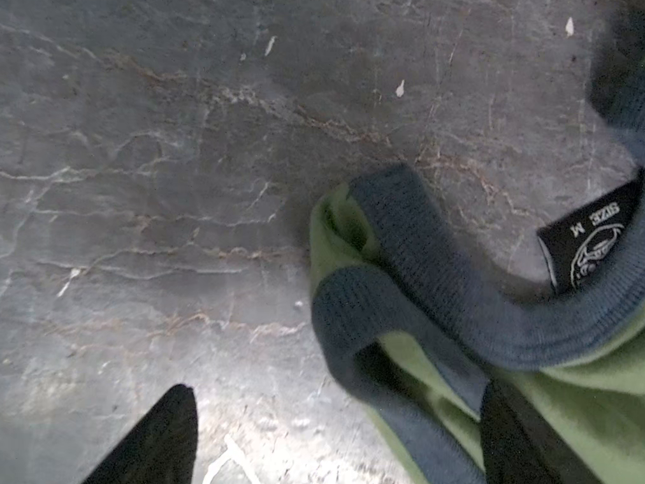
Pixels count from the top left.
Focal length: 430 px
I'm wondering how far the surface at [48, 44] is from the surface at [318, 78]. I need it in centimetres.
7.2
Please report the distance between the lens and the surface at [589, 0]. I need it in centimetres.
12.4
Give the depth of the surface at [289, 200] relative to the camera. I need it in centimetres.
12.7
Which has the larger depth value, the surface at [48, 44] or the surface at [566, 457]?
surface at [48, 44]
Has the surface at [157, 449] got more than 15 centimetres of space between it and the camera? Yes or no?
no
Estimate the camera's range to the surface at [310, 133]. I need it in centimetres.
12.3
